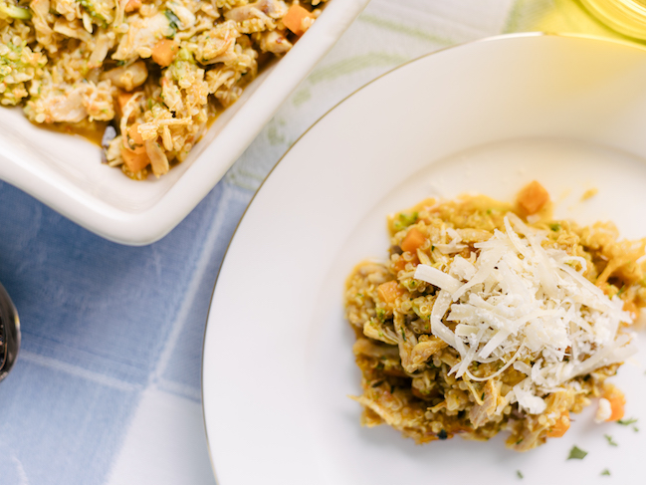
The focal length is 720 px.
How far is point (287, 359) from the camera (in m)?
0.30
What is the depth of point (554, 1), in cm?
31.5
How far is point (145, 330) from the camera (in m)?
0.32
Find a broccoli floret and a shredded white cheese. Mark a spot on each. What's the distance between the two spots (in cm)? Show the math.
Broccoli floret: pixel (3, 74), depth: about 25.2 cm
Shredded white cheese: pixel (526, 313), depth: about 25.6 cm
Difference in the image plane: about 20.2 cm
Depth difference = 25.6 - 25.2 = 0.4 cm
Total distance = sqrt(difference in the image plane^2 + depth difference^2) = sqrt(20.2^2 + 0.4^2) = 20.2 cm
